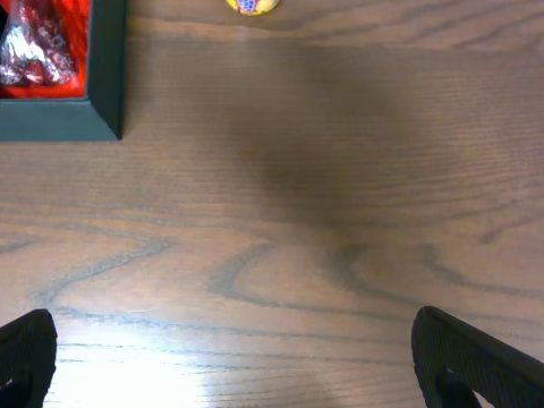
1. If you covered the left half of this photo with your hand, would most of the red pouch at (40, 68) still be visible?
No
2. Turning the photo upside down by flipping it top to bottom, on which side would the box at (82, 119) appear, right or left?
Left
